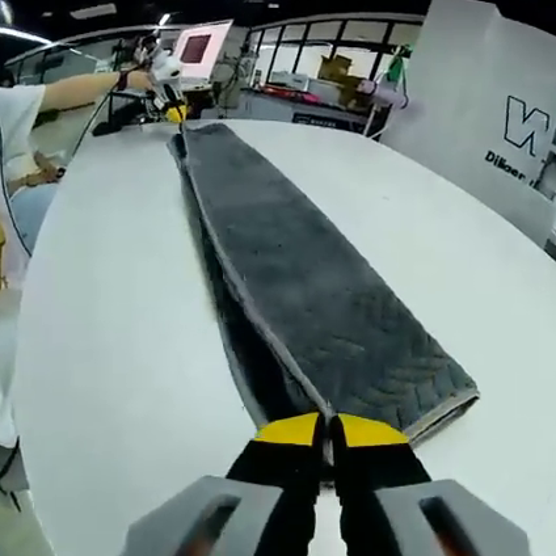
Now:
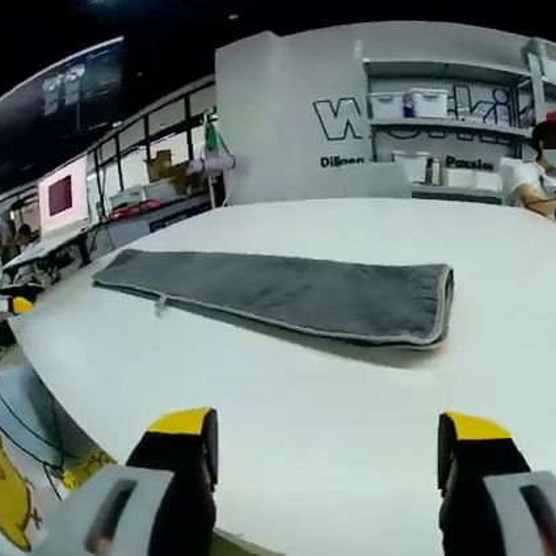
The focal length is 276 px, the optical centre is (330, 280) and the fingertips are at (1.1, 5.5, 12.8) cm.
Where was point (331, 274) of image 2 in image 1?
[343, 279]
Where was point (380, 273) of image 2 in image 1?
[395, 323]
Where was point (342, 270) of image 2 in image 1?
[361, 285]
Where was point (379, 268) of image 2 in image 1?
[404, 316]
